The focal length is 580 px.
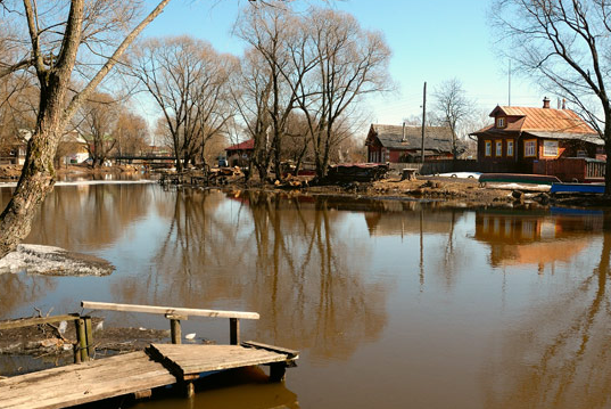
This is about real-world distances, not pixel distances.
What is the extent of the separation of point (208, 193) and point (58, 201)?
11895 millimetres

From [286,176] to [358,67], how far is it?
36.3ft

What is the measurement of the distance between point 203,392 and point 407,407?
7.60 ft

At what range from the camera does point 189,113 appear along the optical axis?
211 ft

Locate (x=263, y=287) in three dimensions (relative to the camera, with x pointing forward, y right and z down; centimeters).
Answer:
(1161, -83, 165)

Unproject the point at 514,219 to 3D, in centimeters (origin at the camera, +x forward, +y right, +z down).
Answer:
(2413, 880, 62)

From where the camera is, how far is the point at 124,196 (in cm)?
3702

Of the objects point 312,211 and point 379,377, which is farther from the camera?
point 312,211

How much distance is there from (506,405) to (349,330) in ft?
9.92

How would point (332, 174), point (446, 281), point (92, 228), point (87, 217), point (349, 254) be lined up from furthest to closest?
point (332, 174), point (87, 217), point (92, 228), point (349, 254), point (446, 281)

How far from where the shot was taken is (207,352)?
6975 mm

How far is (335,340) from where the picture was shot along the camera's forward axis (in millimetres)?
8470

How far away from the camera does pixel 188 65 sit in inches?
2398

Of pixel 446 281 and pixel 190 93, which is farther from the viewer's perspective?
pixel 190 93

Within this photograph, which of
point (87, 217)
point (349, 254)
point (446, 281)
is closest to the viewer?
point (446, 281)

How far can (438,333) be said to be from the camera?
873 cm

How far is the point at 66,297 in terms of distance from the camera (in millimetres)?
10696

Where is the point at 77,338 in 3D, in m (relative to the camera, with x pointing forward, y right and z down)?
(7.00, -2.69, 1.59)

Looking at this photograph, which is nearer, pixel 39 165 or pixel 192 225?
pixel 39 165

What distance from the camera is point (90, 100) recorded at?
1076cm

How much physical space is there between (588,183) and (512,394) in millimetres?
33031

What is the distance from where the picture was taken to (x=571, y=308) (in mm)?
10011

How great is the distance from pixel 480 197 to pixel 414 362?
89.1 feet
